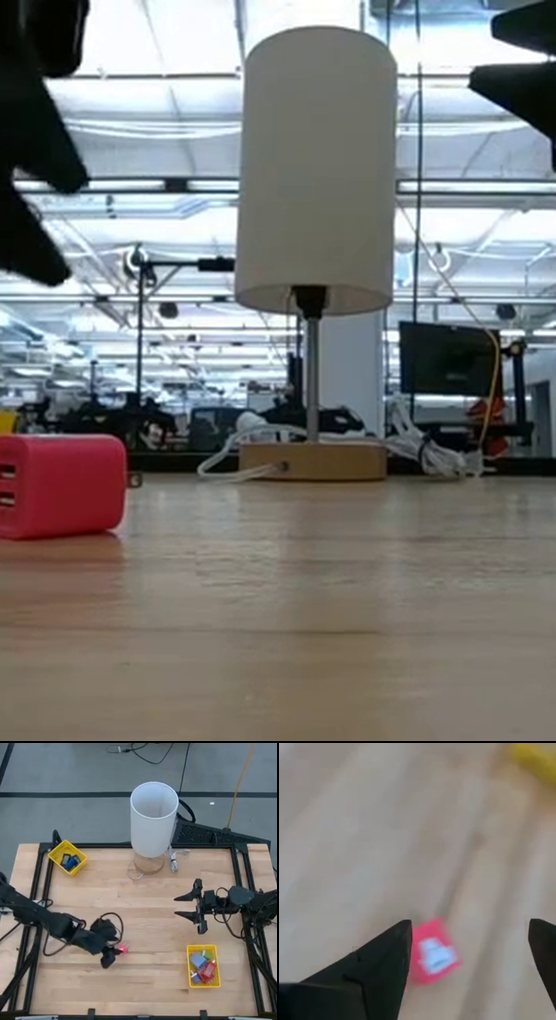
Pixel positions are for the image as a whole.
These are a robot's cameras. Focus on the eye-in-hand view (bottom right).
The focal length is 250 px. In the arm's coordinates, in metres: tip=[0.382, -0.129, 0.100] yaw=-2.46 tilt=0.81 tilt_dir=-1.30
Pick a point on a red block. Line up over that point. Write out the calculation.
Red block: at (432, 958)
Where the gripper would land: (420, 947)
Offset right in the picture: about 0.009 m
Offset up in the picture: about -0.008 m
Picture right, in the arm's axes = (cos(yaw), sin(yaw)) = (cos(-2.46), sin(-2.46)) = (-0.777, -0.630)
Picture up, in the arm's axes = (-sin(yaw), cos(yaw)) = (0.630, -0.777)
Move = offset right * picture right + offset up * picture up = 0.009 * (-0.777, -0.630) + (-0.008) * (0.630, -0.777) = (-0.012, 0.001) m
New position = tip + move = (0.382, -0.129) + (-0.012, 0.001) = (0.370, -0.128) m
Distance to move = sqrt((-0.012)^2 + 0.001^2) = 0.012 m
Lined up to begin with (within 0.02 m)? 0.012 < 0.02, so yes
